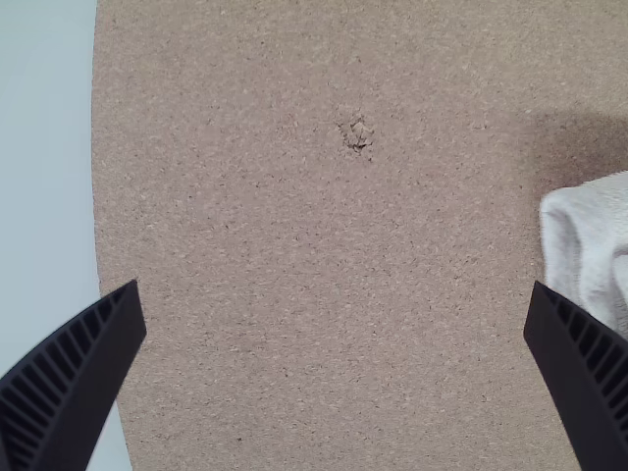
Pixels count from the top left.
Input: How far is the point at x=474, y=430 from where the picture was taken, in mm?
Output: It's 232mm away.
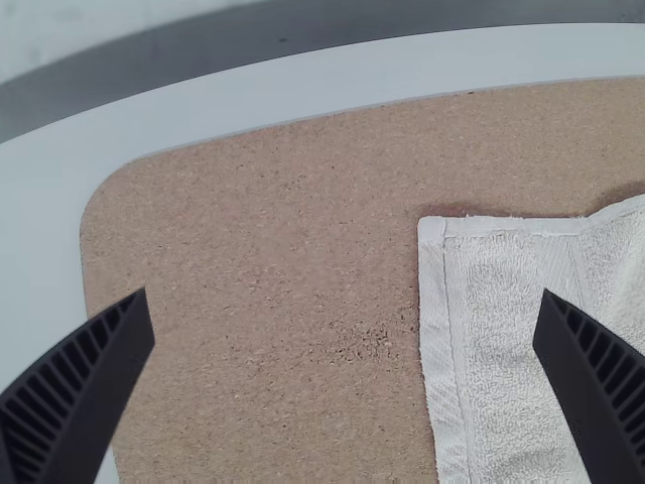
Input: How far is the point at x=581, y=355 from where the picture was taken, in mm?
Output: It's 103mm away.
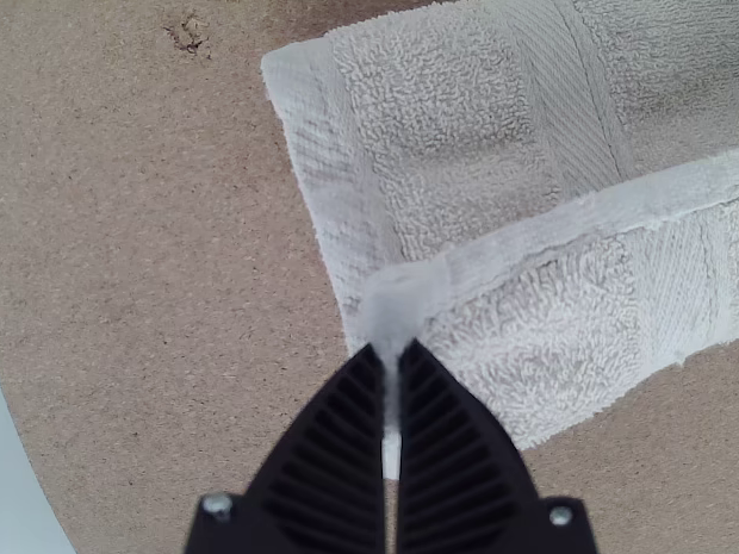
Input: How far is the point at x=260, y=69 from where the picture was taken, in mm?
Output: It's 196mm away.
